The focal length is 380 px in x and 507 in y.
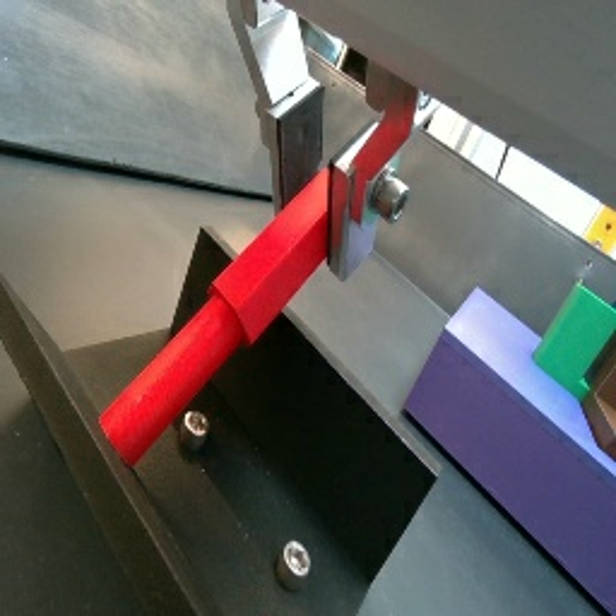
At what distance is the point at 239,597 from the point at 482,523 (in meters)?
0.16

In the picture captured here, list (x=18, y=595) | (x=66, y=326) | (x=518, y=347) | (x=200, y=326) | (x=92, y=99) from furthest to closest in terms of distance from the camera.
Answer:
1. (x=518, y=347)
2. (x=92, y=99)
3. (x=66, y=326)
4. (x=200, y=326)
5. (x=18, y=595)

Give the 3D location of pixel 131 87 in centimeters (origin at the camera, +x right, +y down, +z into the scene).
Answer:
(-13.9, -13.5, 30.4)

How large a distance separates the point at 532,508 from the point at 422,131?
42.5cm

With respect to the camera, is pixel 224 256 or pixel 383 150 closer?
pixel 383 150

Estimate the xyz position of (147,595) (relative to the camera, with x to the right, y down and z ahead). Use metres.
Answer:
(-0.029, 0.040, 0.069)

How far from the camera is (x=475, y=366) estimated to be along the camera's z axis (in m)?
0.23

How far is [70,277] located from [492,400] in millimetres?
235

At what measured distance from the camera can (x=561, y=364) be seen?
287 mm

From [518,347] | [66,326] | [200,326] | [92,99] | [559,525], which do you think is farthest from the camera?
[518,347]

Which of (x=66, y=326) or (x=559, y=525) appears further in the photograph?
(x=559, y=525)

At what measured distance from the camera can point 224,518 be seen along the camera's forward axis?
123mm

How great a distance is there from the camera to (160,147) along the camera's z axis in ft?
1.05

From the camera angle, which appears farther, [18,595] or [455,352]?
[455,352]

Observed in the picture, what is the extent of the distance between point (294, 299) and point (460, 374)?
0.13 meters

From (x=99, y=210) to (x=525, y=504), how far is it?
0.960 feet

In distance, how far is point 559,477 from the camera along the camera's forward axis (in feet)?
0.69

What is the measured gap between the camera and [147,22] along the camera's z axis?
1.082 ft

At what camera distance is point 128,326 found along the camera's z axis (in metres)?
0.18

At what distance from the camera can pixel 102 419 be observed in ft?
0.37

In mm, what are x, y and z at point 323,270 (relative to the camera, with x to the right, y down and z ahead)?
(23, -28, 381)

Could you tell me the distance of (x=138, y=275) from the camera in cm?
20.9

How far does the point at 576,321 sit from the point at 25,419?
33.7 centimetres
